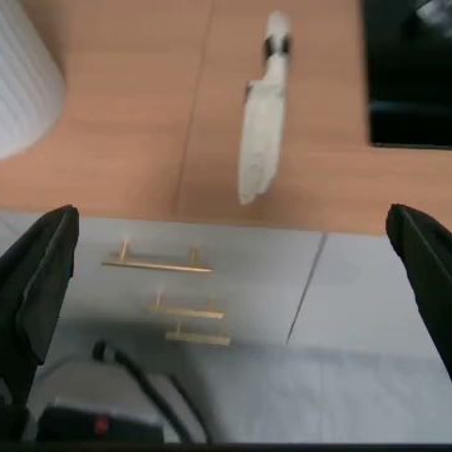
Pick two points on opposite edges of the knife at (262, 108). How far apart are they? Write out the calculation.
Physical span ≈ 4.3 cm
Edge pixels: (244, 106), (284, 111)
Apparent span = sqrt((284 - 244)^2 + (111 - 106)^2) = 40 px
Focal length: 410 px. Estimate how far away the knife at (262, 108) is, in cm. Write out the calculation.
Distance from the camera = focal length * physical span / apparent span = 410 * 4.3 / 40 = 44.1 cm
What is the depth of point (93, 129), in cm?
46.6
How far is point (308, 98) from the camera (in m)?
0.45
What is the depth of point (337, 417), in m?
1.03
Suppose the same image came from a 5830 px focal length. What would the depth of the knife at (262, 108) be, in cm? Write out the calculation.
Distance from the camera = focal length * physical span / apparent span = 5830 * 4.3 / 40 = 626.7 cm
